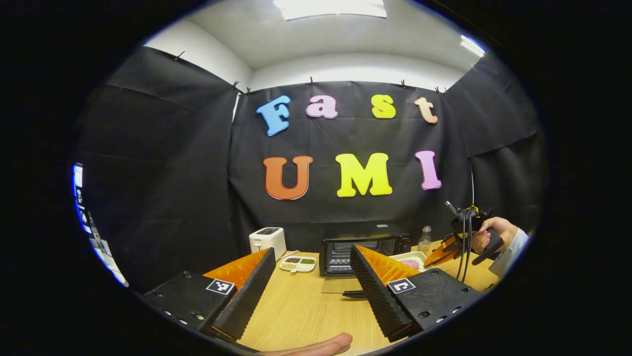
Order the point at (284,78) and the point at (412,127) by distance to the camera: which is closest?
point at (412,127)

How much distance separates the camera from the point at (442,150), in centimeters? Round it.
78

The point at (270,136) vs the point at (346,64), which is nearer the lens?
point at (270,136)

Now find how far the point at (261,202) is from the point at (442,150). (Unit: centimeters) Round it.
125

How far off is the point at (261,202) from whoever took this picture, in centimeters? Round it.
91

What's the camera depth reading for the point at (197,148), in centimeters? Round it.
69

how far away is the point at (270,136) from the point at (284,78)
(Unit: centimeters) Round it.
100

The point at (412,127) from the point at (346,64), distance, in centimeters? Round it.
112

